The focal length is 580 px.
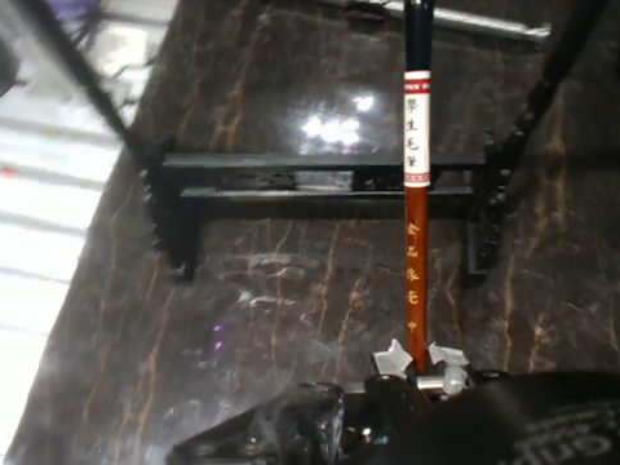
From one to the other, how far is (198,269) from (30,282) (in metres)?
0.144

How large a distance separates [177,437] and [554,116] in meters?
0.421

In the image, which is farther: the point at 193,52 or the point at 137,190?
the point at 193,52

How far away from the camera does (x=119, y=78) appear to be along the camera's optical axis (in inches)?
22.44

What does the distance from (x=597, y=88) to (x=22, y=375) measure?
554 mm

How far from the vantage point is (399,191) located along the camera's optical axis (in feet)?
1.386

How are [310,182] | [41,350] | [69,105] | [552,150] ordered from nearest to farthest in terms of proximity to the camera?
[310,182] < [41,350] < [552,150] < [69,105]

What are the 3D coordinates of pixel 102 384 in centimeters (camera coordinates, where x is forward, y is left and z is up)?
(46.7, 16.5, -12.1)

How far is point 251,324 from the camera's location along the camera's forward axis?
1.564ft

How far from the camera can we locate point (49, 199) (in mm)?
531

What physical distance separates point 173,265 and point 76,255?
10.3cm

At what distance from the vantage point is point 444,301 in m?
0.473

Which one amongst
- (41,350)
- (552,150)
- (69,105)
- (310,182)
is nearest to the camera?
(310,182)

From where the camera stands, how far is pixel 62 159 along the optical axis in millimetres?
545

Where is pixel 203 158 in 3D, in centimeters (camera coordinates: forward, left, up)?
(39.3, 7.1, 5.0)

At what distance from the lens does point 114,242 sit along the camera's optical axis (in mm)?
511

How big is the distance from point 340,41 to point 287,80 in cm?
6.7

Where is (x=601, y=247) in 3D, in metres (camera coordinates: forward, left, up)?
(0.480, -0.240, -0.012)

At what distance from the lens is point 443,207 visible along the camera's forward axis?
502 millimetres

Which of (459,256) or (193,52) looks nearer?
(459,256)

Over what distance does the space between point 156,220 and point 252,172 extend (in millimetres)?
80

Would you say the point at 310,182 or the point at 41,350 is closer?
the point at 310,182

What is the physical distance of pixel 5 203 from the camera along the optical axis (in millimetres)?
532
